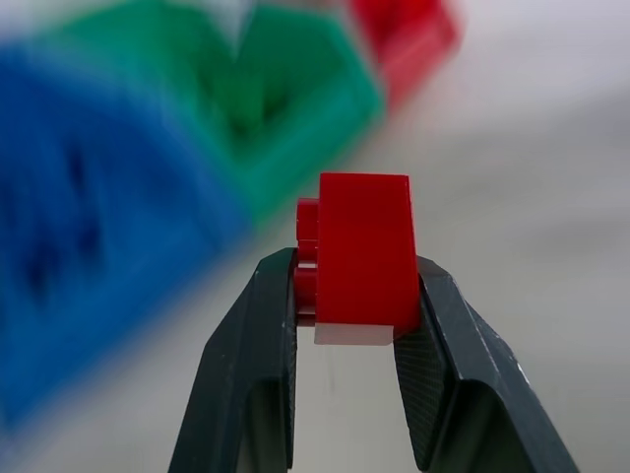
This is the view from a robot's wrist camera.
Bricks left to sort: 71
Do you think the spot at (73, 164) or the spot at (409, 401) is closer to the camera? Tell me briefly. The spot at (409, 401) sits closer.
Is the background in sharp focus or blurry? Very blurry.
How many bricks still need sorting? There are 71 bricks left to sort.
Estimate depth: the small red studded plastic brick @ (363, 249). Tell me briefly. Maybe 3.0 in.
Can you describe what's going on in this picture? A dark gripper is holding a red studded toy brick above a pale surface. Behind it, blue, green and red containers stretch across the upper left.
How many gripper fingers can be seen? Two gripper fingers can be seen.
